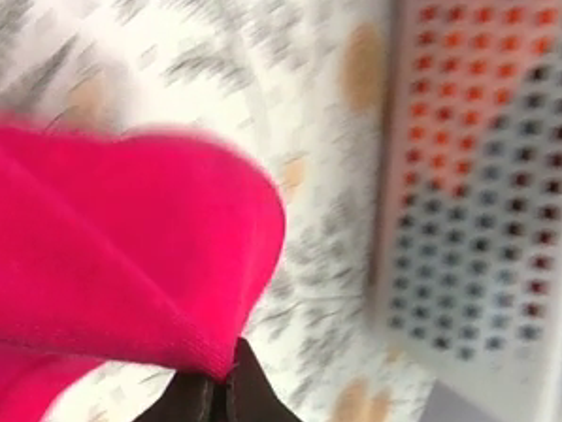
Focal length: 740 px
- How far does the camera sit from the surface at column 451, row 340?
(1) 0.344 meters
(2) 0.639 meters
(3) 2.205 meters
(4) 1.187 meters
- (1)
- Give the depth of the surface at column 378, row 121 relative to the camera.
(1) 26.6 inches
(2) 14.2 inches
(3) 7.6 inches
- (2)
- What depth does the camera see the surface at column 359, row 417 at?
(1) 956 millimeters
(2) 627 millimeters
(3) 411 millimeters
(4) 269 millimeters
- (3)
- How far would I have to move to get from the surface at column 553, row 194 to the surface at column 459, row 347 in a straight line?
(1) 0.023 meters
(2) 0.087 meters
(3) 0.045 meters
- (2)
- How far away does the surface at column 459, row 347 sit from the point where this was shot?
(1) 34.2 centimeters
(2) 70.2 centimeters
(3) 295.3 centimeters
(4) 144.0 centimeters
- (1)
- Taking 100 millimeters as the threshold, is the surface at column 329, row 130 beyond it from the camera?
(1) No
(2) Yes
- (2)
